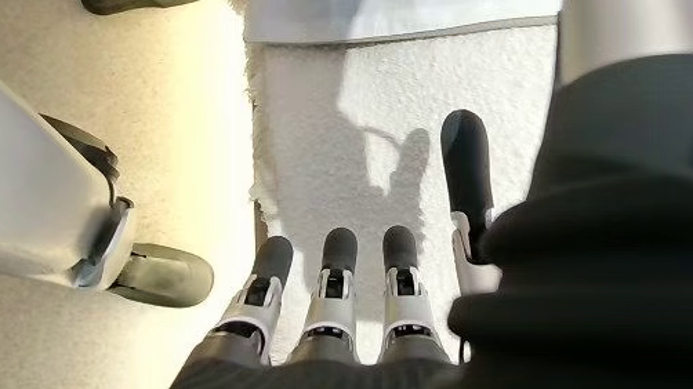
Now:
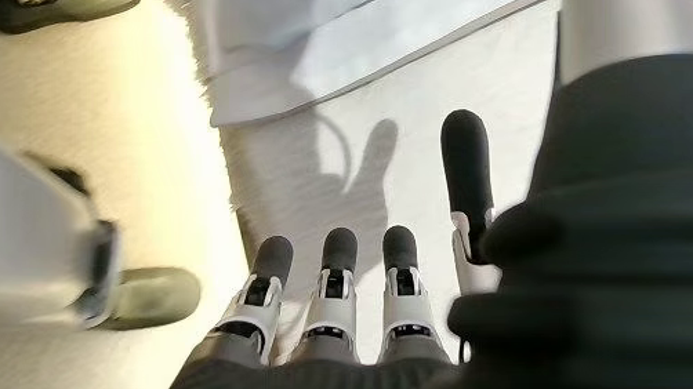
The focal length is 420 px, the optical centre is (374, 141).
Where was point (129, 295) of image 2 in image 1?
[146, 270]
